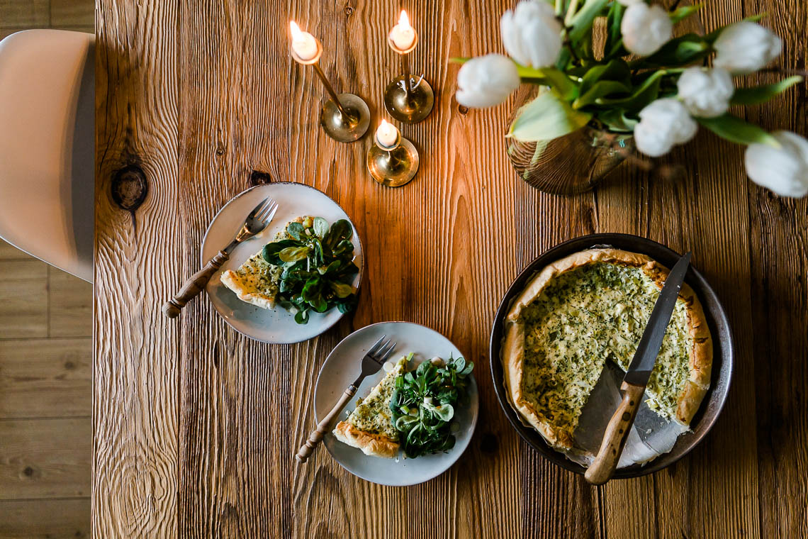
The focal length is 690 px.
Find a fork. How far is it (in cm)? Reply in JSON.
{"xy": [368, 369], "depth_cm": 91.5}
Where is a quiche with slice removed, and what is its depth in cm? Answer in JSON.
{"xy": [598, 335], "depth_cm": 86.7}
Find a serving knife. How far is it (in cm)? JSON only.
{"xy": [638, 377], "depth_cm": 80.6}
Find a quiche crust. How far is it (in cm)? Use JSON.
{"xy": [658, 278], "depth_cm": 83.9}
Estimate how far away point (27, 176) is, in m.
0.93
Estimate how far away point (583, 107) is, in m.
0.65
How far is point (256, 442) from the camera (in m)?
0.95
